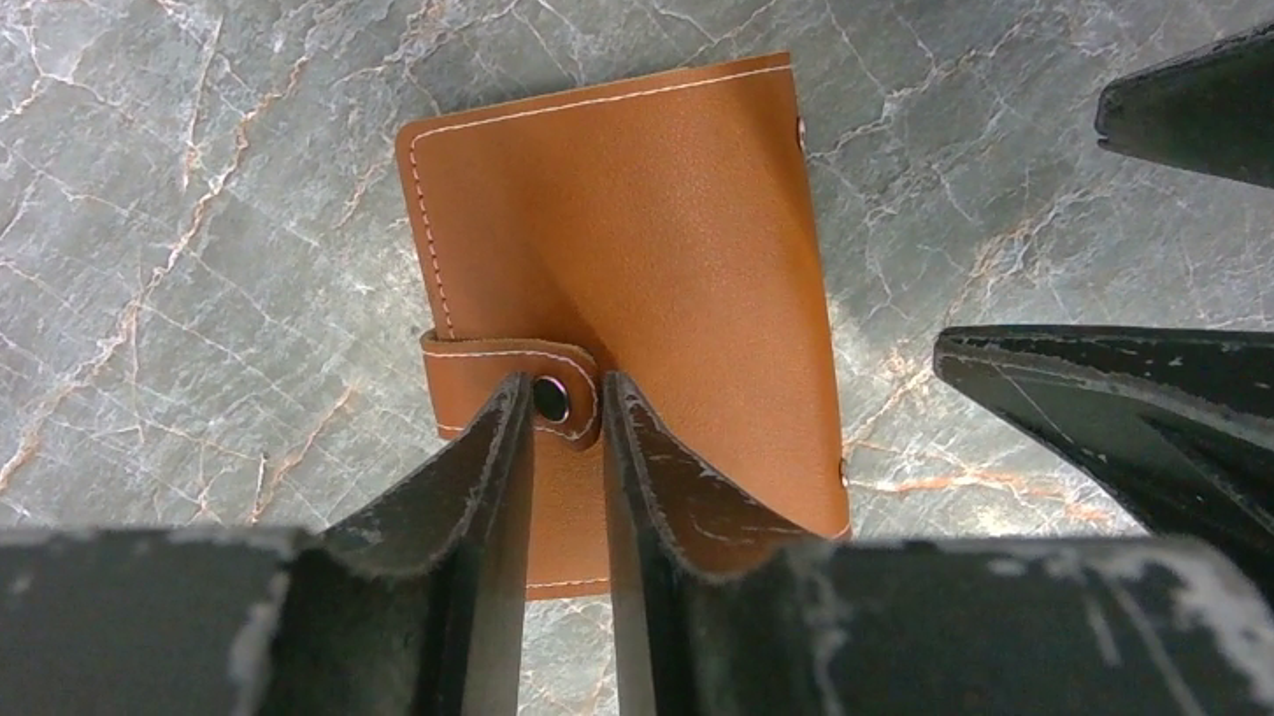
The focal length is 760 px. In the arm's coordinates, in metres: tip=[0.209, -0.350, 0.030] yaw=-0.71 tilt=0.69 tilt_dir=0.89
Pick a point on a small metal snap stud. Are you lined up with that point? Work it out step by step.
Small metal snap stud: pixel (551, 400)
Where the gripper would land, going straight down: (567, 392)
Gap right in the picture: about -0.003 m
Gap up in the picture: about -0.001 m
Picture right, in the arm's axes = (cos(yaw), sin(yaw)) = (cos(-0.71), sin(-0.71)) = (0.758, -0.652)
Picture up, in the arm's axes = (-sin(yaw), cos(yaw)) = (0.652, 0.758)
Move = gap right * picture right + gap up * picture up = -0.003 * (0.758, -0.652) + (-0.001) * (0.652, 0.758) = (-0.003, 0.001) m
Target = tip + move = (0.209, -0.350) + (-0.003, 0.001) = (0.206, -0.349) m
Distance to move = sqrt((-0.003)^2 + 0.001^2) = 0.003 m
Lined up (within 0.02 m)? 0.003 < 0.02, so yes
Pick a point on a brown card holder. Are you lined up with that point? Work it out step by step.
Brown card holder: pixel (609, 202)
Where the gripper would land, going straight down: (567, 392)
Gap right in the picture: about 0.008 m
Gap up in the picture: about 0.037 m
Picture right, in the arm's axes = (cos(yaw), sin(yaw)) = (cos(-0.71), sin(-0.71)) = (0.758, -0.652)
Picture up, in the arm's axes = (-sin(yaw), cos(yaw)) = (0.652, 0.758)
Move = gap right * picture right + gap up * picture up = 0.008 * (0.758, -0.652) + 0.037 * (0.652, 0.758) = (0.030, 0.023) m
Target = tip + move = (0.209, -0.350) + (0.030, 0.023) = (0.239, -0.327) m
Distance to move = sqrt(0.030^2 + 0.023^2) = 0.038 m
Lined up (within 0.02 m)? 0.038 >= 0.02, so no
